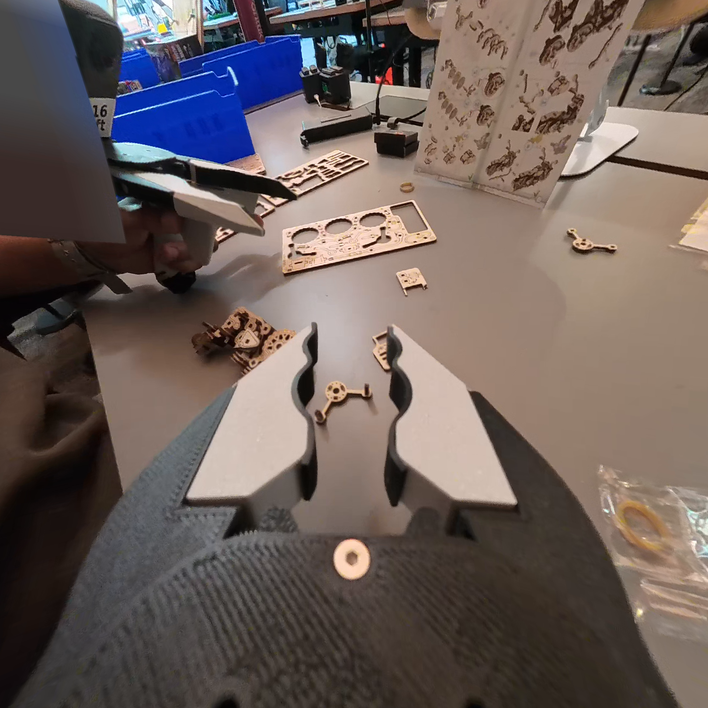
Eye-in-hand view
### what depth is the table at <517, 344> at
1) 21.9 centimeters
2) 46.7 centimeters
1

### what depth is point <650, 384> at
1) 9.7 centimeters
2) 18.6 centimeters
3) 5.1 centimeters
2

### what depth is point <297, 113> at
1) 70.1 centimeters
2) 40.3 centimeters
1

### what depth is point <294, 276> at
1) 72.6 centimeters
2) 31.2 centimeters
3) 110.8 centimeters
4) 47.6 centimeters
2

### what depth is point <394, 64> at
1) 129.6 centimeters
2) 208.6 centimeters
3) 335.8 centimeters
2

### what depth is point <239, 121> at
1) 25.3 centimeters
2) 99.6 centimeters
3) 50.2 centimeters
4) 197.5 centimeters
3

